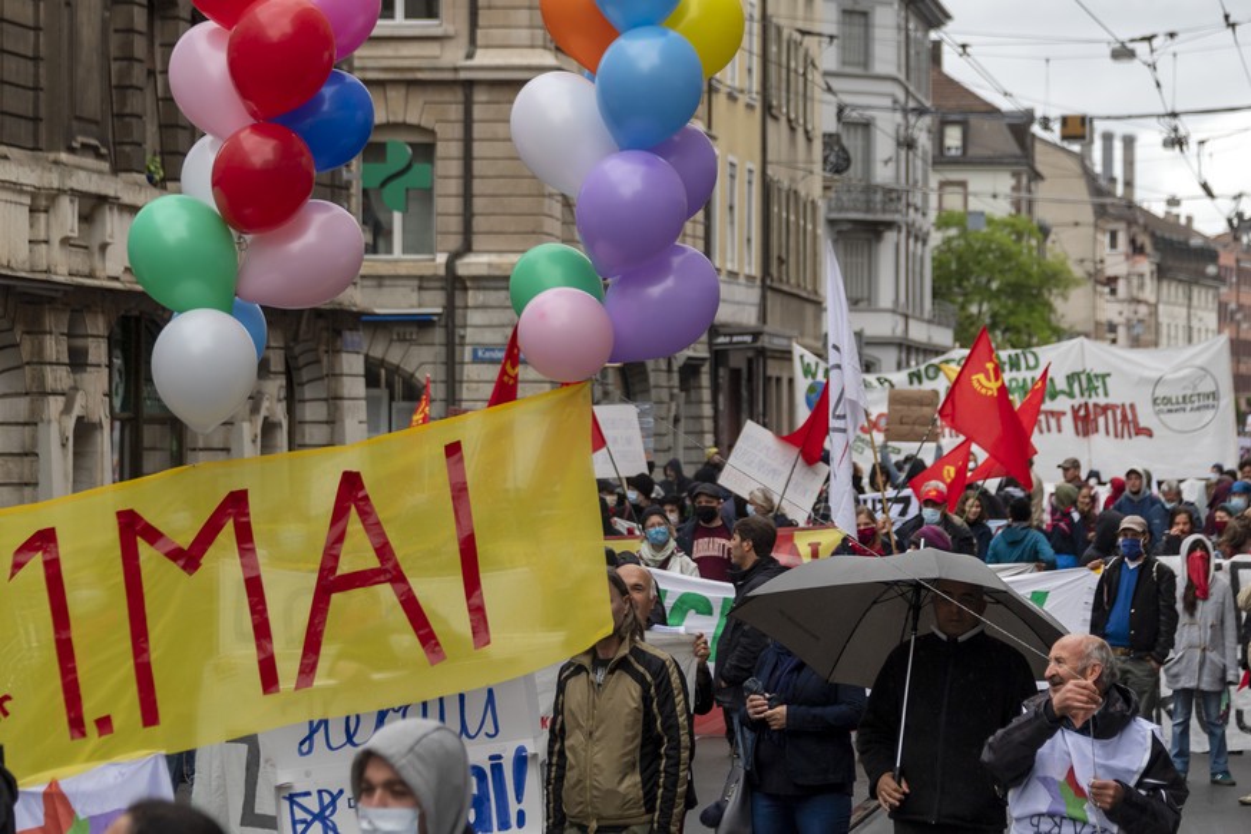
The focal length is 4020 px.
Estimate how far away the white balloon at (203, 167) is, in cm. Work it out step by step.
Edges: (207, 134), (200, 200)
Real size ≈ 25.9 cm
Size in the image = √((207 − 200)² + (200 − 134)²) = 66 px
Depth = focal length × real size ÷ size in the image = 4020 × 25.9 ÷ 66 = 1577.5 cm
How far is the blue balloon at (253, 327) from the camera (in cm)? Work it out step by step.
Edges: (235, 298), (265, 349)
Real size ≈ 22.9 cm
Size in the image = √((265 − 235)² + (349 − 298)²) = 59 px
Depth = focal length × real size ÷ size in the image = 4020 × 22.9 ÷ 59 = 1560.3 cm
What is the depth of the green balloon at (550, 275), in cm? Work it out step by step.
Edges: (509, 281), (603, 281)
Real size ≈ 34.8 cm
Size in the image = 603 − 509 = 94 px
Depth = focal length × real size ÷ size in the image = 4020 × 34.8 ÷ 94 = 1488.3 cm
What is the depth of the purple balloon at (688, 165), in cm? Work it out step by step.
Edges: (673, 135), (708, 203)
Real size ≈ 29.2 cm
Size in the image = √((708 − 673)² + (203 − 135)²) = 76 px
Depth = focal length × real size ÷ size in the image = 4020 × 29.2 ÷ 76 = 1544.5 cm
